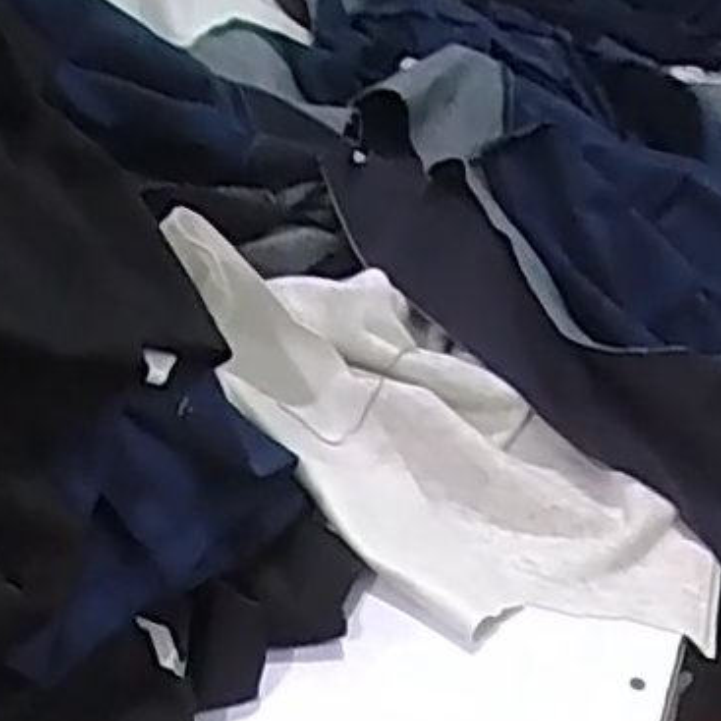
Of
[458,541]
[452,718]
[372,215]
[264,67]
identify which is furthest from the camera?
[264,67]

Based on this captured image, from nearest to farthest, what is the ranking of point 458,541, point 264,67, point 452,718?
1. point 452,718
2. point 458,541
3. point 264,67

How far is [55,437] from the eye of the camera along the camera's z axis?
0.468 m

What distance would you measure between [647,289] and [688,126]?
9.46 inches

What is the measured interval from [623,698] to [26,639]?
283 millimetres

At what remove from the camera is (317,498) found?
61.2 centimetres

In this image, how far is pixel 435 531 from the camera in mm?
630

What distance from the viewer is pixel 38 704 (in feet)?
1.445

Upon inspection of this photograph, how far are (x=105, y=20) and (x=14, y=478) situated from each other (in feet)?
1.615

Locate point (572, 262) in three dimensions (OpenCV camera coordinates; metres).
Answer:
(0.141, -0.065, 0.767)

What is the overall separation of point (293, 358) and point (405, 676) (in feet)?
0.642

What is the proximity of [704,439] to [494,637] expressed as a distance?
7.39 inches

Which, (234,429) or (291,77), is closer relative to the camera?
(234,429)

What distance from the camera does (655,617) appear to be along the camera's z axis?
0.589m

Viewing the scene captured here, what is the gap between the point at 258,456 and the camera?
1.878 feet

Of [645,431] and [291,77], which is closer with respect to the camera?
[645,431]

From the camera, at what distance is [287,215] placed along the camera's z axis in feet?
2.535

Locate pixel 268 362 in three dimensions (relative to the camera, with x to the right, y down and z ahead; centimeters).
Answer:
(-5.2, 0.1, 66.0)

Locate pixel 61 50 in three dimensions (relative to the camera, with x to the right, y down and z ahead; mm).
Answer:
(-204, -212, 829)

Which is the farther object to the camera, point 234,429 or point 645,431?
point 645,431

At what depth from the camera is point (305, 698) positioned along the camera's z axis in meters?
0.545

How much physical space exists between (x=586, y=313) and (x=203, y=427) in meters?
0.304

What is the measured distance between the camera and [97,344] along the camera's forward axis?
48.0cm
